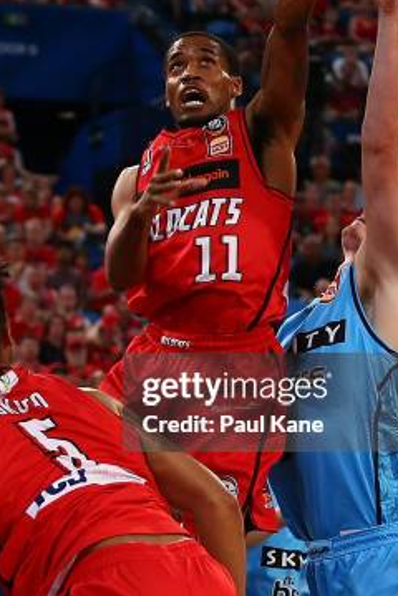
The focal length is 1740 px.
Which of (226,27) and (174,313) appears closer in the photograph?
(174,313)

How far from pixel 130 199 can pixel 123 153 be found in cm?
889

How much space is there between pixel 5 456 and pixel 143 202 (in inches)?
45.8

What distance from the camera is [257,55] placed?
50.4 ft

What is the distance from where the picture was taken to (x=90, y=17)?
52.7 feet

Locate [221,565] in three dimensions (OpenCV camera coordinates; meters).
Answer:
(0.05, 0.60, 3.96)

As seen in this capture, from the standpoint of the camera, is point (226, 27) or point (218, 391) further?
point (226, 27)

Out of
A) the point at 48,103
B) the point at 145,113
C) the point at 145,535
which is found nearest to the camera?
the point at 145,535

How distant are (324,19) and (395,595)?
529 inches

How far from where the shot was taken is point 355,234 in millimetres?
4856

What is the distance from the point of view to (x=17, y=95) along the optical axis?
15.9 m

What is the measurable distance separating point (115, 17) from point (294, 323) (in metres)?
11.4

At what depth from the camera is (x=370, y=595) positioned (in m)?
4.52

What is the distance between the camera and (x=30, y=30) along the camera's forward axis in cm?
1573

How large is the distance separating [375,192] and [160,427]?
1.11 meters

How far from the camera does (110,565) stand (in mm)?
3625

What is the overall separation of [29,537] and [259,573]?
2.09m

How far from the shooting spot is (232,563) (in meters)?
4.12

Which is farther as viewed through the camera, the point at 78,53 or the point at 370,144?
the point at 78,53

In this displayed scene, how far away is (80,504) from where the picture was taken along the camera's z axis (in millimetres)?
3705

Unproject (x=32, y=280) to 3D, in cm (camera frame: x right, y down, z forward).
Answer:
(-110, -12, 1152)

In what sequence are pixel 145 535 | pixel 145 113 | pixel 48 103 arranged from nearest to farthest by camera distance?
pixel 145 535
pixel 145 113
pixel 48 103

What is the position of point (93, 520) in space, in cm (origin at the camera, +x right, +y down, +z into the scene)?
(-22, 47, 368)
